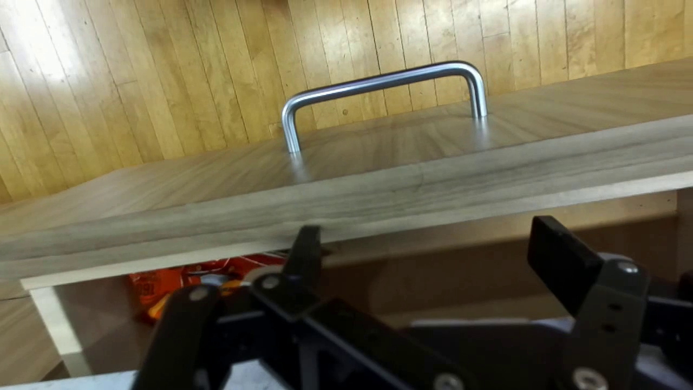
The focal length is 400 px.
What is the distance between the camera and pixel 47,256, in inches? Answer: 7.0 in
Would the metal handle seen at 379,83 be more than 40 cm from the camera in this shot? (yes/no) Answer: No
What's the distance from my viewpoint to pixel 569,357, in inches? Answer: 3.0 in
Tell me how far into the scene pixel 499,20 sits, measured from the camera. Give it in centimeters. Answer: 86.9 cm
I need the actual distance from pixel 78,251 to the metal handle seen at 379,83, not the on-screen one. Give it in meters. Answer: 0.165 m
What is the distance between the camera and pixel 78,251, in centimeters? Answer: 17.4 cm
